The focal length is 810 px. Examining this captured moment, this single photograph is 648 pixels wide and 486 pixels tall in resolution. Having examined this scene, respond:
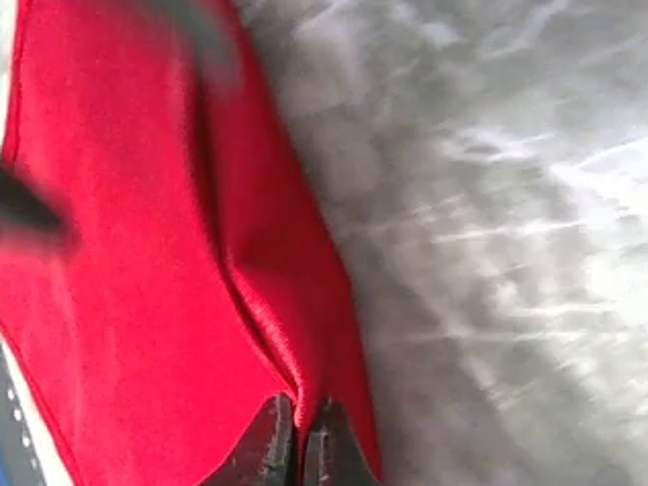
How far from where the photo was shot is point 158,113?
0.756ft

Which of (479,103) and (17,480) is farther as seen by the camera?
(17,480)

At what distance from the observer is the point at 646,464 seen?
0.128m

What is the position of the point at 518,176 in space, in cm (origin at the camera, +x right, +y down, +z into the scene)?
(3.4, -1.1, 14.1)

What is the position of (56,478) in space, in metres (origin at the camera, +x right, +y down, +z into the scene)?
(-0.124, 0.109, 0.364)

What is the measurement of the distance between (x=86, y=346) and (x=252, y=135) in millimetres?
150

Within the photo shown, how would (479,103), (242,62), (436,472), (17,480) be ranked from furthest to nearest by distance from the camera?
(17,480) → (242,62) → (436,472) → (479,103)

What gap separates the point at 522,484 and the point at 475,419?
1.5 cm

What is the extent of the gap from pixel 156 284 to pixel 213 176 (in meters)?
0.057

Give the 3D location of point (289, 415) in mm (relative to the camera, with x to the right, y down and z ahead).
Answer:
(-6, 29, 133)

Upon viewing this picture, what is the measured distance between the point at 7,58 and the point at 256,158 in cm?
19.0

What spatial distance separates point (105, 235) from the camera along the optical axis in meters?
0.273

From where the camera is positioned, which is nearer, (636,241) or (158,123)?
(636,241)

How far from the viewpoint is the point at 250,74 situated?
0.192 metres

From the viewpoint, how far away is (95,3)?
25.4cm

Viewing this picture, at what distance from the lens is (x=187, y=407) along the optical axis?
24.4 cm

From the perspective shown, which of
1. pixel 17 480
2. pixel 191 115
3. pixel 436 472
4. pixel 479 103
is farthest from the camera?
pixel 17 480

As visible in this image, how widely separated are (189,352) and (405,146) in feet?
0.357

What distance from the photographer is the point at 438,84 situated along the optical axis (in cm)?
15.3

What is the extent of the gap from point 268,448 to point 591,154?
0.069m

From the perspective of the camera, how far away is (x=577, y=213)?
133 mm

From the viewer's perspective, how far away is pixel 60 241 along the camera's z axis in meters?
0.160

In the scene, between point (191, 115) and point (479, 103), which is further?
point (191, 115)
